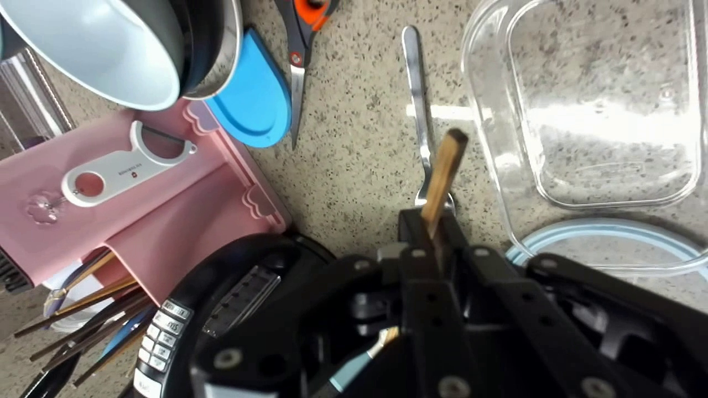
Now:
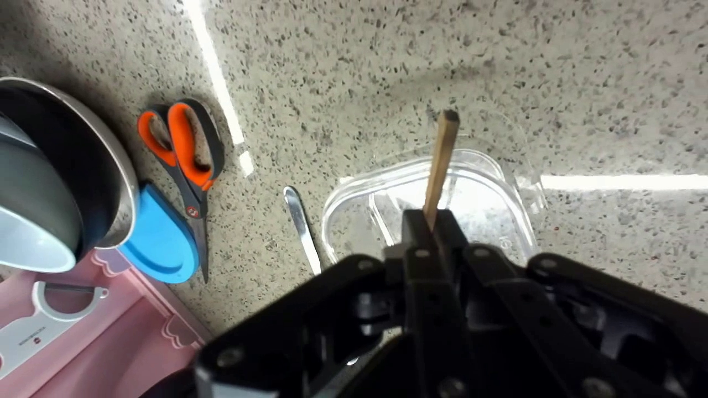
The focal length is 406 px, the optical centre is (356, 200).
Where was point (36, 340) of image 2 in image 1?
[134, 174]
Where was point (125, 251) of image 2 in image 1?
[215, 109]
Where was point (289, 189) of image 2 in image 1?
[408, 30]
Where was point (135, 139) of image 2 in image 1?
out of view
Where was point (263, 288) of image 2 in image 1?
[354, 157]
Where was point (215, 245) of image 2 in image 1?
[310, 105]
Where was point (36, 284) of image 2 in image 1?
[134, 123]
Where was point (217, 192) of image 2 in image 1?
[325, 37]
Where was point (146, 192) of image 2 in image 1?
[249, 36]
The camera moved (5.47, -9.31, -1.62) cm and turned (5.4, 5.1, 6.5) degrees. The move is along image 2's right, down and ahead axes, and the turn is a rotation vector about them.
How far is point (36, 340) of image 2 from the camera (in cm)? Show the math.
Match in image 1: (134, 174)
Lens distortion: small
Corrected for the turn = (134, 174) rotated by (-5.4, -5.1, -6.5) degrees = (85, 241)
Parallax in y = 241 - 340 = -99 px
Pixels from centre = 241 - 200 = 41 px
Depth = (focal length × move down - pixels from centre × move ahead) / parallax = (406 × (-9.31) - 41 × (-1.62)) / (-99) = (-3779.86 - (-66.42)) / (-99) = -3713.44 / (-99) = 37.5 cm
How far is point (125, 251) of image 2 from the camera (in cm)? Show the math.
Match in image 1: (215, 109)
Lens distortion: small
Corrected for the turn = (215, 109) rotated by (-5.4, -5.1, -6.5) degrees = (168, 165)
Parallax in y = 165 - 251 = -86 px
Pixels from centre = 165 - 200 = -35 px
Depth = (focal length × move down - pixels from centre × move ahead) / parallax = (406 × (-9.31) - (-35) × (-1.62)) / (-86) = (-3779.86 - 56.7) / (-86) = -3836.56 / (-86) = 44.6 cm
